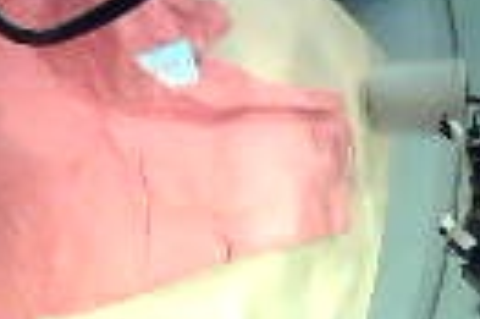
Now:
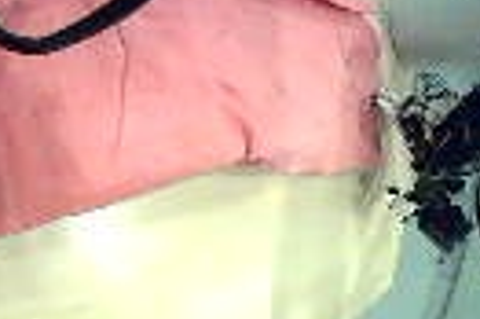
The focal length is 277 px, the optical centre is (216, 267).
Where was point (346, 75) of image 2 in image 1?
[319, 164]
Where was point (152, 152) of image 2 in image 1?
[167, 263]
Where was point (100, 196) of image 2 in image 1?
[134, 292]
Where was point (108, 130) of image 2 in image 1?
[140, 253]
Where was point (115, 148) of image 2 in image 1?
[144, 264]
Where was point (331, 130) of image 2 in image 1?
[302, 212]
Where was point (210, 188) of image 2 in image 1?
[204, 270]
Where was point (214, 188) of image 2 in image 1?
[206, 270]
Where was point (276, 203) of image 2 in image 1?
[254, 274]
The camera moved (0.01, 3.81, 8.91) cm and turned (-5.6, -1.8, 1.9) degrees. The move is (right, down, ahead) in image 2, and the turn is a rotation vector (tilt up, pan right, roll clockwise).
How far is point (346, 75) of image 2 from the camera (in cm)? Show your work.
In image 1: (319, 164)
Lens distortion: too large to triangulate
Estimated depth ≈ 28.1 cm
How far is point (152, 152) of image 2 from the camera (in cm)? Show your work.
In image 1: (167, 263)
Lens distortion: too large to triangulate
Estimated depth ≈ 14.2 cm
